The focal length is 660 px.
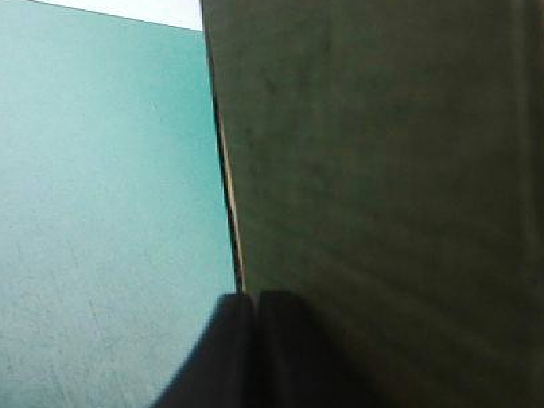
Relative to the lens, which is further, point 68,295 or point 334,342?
point 68,295

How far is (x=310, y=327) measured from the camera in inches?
4.01

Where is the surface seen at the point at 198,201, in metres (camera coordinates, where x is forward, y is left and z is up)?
(0.729, 0.081, 0.003)

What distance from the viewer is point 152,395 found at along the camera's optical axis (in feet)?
1.77

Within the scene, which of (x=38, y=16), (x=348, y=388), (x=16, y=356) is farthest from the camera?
(x=38, y=16)

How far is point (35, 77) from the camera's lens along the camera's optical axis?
0.65 metres

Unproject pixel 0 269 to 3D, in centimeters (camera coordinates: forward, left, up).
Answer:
(50.0, 20.4, -4.9)

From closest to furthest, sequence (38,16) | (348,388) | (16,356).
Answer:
(348,388) → (16,356) → (38,16)

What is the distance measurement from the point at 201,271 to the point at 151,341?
113 millimetres

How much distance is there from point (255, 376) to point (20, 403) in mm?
408

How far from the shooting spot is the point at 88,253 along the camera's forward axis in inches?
22.44

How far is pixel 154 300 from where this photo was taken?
1.961 ft

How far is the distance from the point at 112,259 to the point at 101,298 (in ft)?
0.15

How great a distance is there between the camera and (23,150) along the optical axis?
583 mm

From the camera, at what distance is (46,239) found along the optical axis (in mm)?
546

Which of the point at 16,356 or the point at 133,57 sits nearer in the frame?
the point at 16,356

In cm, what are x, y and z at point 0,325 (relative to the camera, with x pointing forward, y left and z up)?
(47.7, 19.3, -8.6)

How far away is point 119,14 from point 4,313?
1.538ft

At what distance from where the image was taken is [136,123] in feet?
2.38

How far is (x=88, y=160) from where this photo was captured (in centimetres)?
63.6

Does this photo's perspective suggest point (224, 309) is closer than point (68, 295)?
Yes

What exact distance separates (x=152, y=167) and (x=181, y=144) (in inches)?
2.74

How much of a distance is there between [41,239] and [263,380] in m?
0.48
